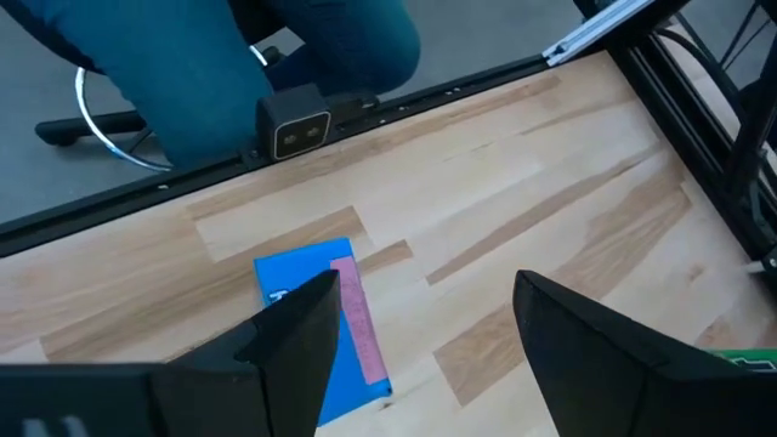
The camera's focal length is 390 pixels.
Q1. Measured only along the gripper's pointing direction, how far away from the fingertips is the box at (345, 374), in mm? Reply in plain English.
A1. The forward offset of the box at (345, 374) from the gripper's fingertips along the tool axis is 31mm.

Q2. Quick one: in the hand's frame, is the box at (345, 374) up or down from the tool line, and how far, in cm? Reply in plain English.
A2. The TCP, moving up or down in the gripper's frame to center on the box at (345, 374), needs to go 5.8cm down.

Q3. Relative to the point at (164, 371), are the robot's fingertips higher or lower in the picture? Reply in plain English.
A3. The robot's fingertips are higher in the picture.

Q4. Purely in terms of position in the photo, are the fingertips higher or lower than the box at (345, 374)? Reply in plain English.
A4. The fingertips are higher in the photo.

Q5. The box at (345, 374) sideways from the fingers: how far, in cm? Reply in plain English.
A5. To be in line with the box at (345, 374), the fingertips should slide 3.0cm left.

